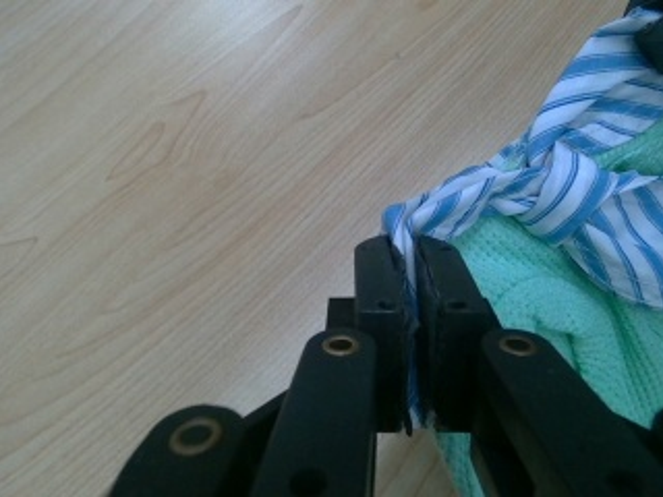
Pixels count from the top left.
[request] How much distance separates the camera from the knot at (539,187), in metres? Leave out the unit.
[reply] 0.094
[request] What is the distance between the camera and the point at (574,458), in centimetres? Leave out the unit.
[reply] 4.7
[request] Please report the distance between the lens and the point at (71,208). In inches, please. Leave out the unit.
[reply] 7.8
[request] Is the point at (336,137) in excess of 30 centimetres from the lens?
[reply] No.
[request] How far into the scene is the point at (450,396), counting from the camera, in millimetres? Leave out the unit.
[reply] 75
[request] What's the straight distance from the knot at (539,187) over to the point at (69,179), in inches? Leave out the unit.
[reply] 7.7
